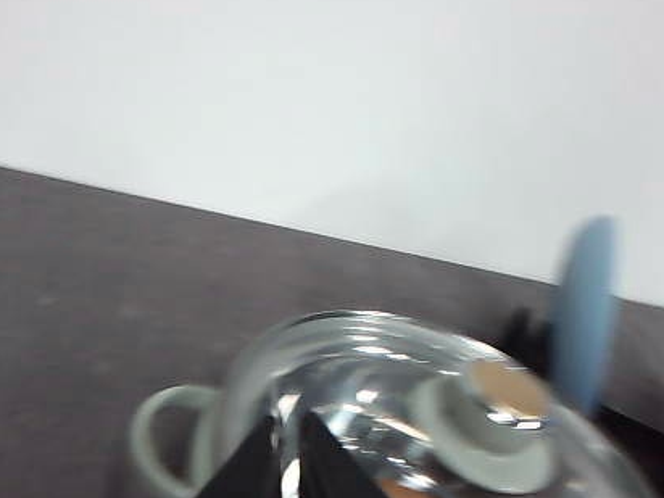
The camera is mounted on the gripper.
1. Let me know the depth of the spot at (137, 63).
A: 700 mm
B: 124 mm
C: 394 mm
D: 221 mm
A: 700 mm
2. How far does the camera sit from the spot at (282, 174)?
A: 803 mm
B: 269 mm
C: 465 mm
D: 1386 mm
A: 803 mm
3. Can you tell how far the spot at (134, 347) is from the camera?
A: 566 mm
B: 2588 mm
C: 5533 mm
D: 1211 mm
A: 566 mm
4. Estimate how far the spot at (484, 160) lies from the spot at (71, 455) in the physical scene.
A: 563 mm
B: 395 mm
A: 563 mm
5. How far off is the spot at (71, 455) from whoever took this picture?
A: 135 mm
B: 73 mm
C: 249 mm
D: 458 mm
D: 458 mm
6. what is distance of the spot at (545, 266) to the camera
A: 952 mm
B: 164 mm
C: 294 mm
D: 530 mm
A: 952 mm
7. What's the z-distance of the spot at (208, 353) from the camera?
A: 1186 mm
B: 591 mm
B: 591 mm
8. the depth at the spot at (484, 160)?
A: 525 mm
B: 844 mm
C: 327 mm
B: 844 mm
